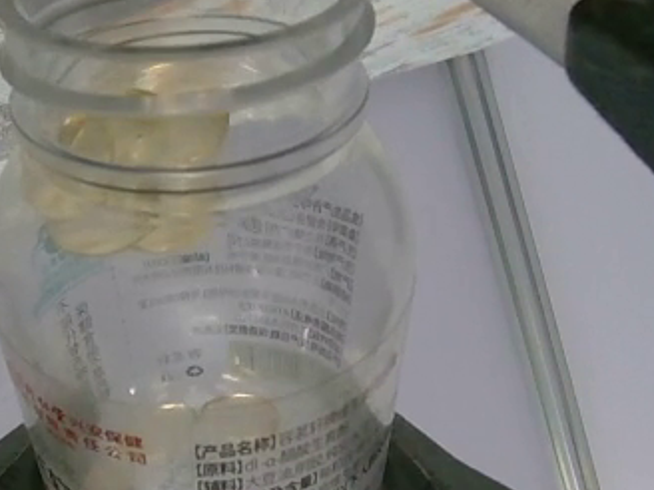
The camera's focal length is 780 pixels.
Please identify which of pixel <433, 104> and pixel <220, 122> is nearest the camera.
A) pixel <433, 104> B) pixel <220, 122>
Answer:
B
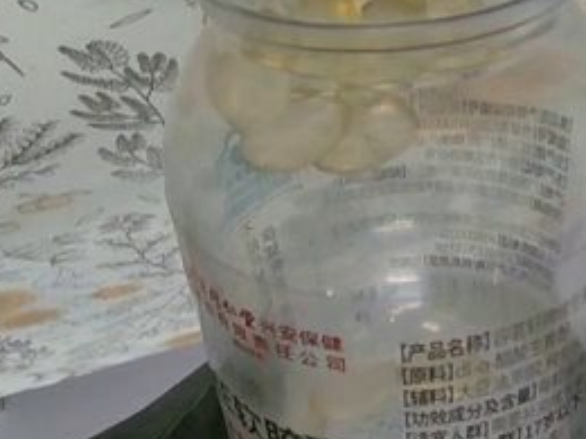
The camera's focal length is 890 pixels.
Please identify which of pixel <64, 59> and pixel <352, 287> is nearest the camera.
A) pixel <352, 287> B) pixel <64, 59>
Answer:
A
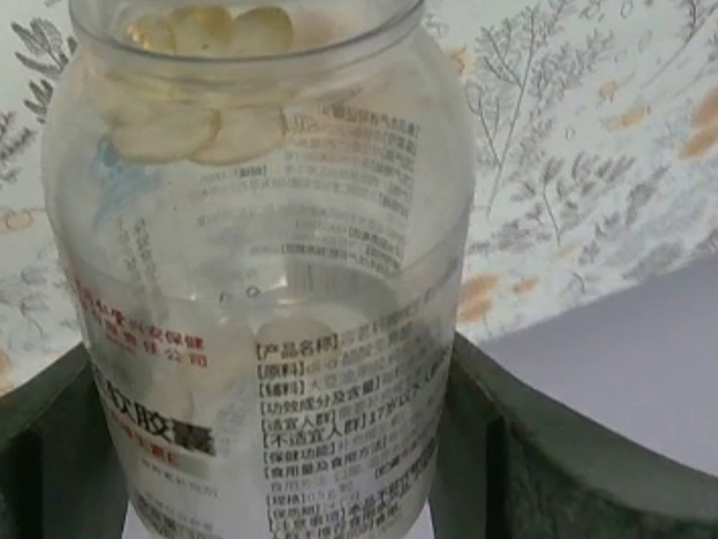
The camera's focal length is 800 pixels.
Please identify which of pixel <437, 19> and pixel <654, 475> is nearest the camera.
A) pixel <437, 19> B) pixel <654, 475>
Answer:
B
